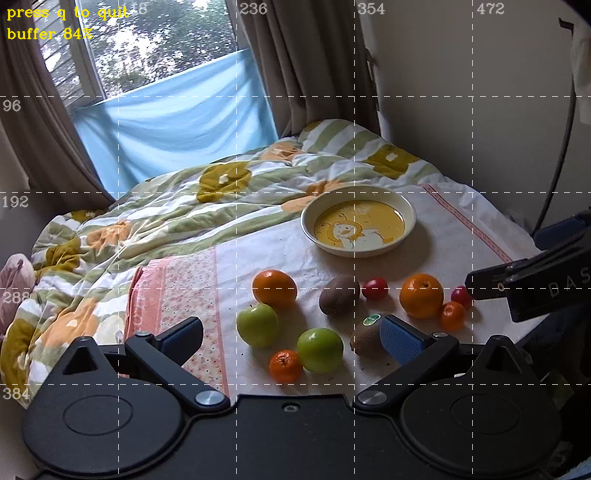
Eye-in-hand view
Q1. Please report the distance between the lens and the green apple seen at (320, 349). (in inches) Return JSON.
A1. {"value_in": 11.0}

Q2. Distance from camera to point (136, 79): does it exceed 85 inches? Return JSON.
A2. {"value": false}

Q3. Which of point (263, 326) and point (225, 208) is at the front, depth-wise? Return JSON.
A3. {"value": "point (263, 326)"}

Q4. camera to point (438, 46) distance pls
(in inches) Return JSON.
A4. {"value_in": 29.2}

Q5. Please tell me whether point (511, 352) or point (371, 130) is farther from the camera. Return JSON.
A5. {"value": "point (371, 130)"}

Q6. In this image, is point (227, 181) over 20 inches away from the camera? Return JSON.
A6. {"value": true}

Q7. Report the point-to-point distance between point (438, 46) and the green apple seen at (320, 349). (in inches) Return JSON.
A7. {"value_in": 46.9}

